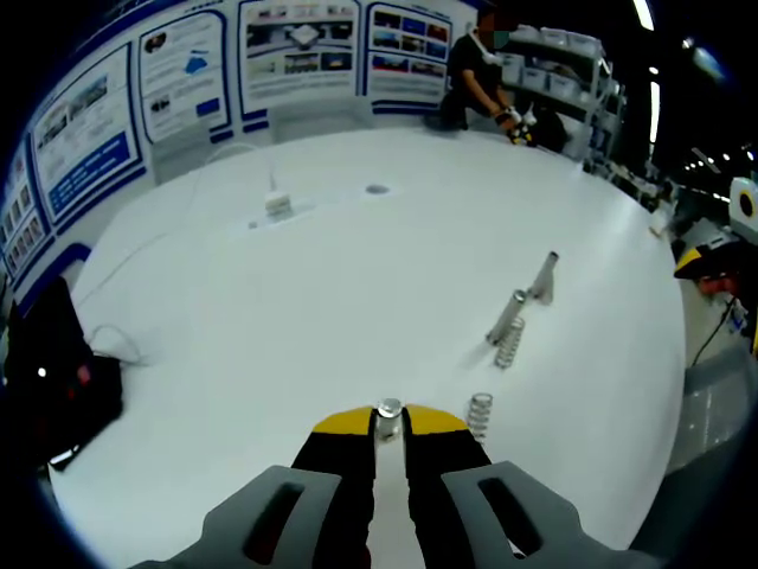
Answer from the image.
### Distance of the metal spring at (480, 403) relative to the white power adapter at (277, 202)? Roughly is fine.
approx. 13 inches

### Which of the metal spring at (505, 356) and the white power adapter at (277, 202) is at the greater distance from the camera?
the white power adapter

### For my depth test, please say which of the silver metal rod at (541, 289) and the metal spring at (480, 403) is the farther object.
the silver metal rod

